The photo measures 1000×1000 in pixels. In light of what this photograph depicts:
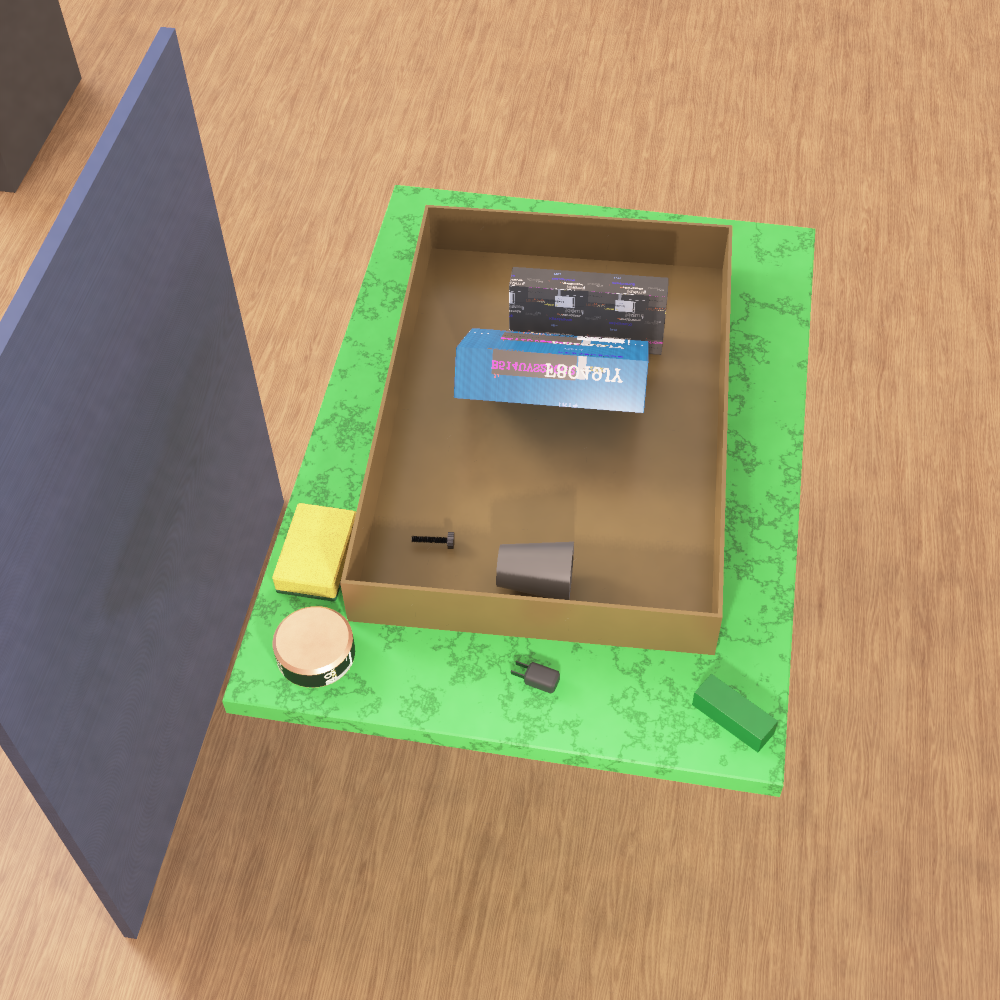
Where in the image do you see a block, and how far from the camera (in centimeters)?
(734, 713), 141.9 centimeters

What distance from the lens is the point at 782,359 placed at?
1752mm

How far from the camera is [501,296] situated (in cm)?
182.4

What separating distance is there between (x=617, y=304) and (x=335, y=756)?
1.008 metres

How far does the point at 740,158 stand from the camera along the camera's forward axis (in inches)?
127.76

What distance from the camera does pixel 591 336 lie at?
174.2 centimetres

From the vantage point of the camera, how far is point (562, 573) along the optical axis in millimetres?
1487

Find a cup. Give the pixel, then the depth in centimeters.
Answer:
(536,568), 149.3 centimeters

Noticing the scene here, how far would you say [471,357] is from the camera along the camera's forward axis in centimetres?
158.6

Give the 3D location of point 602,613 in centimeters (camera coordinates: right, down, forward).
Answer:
(10.7, 11.9, 145.4)

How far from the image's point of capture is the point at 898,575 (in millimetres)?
2532

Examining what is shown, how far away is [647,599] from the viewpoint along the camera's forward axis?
1534 millimetres

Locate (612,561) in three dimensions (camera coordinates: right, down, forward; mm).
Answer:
(126, 69, 1566)

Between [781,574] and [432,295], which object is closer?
[781,574]

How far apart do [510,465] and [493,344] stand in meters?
0.146

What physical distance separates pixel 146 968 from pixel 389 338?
105.6 centimetres

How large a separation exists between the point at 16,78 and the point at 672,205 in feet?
4.948

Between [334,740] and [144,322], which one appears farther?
[334,740]

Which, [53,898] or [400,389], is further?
[53,898]
